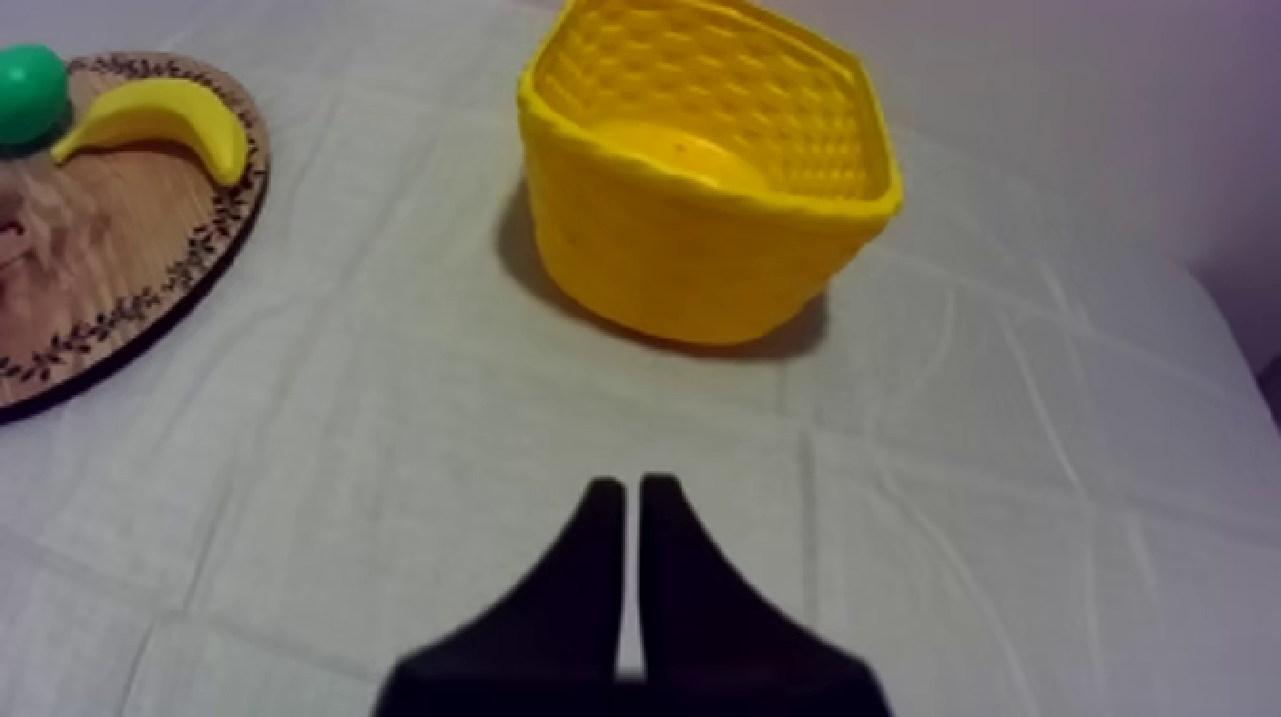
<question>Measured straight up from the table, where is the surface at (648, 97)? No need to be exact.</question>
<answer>1 inch</answer>
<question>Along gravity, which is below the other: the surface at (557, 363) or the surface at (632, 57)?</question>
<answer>the surface at (557, 363)</answer>
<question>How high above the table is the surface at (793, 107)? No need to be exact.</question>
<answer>2 inches</answer>
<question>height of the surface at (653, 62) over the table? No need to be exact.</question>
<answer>2 inches</answer>
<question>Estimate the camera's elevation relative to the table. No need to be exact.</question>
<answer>10 inches</answer>
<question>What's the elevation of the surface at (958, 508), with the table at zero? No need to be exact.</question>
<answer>0 inches</answer>
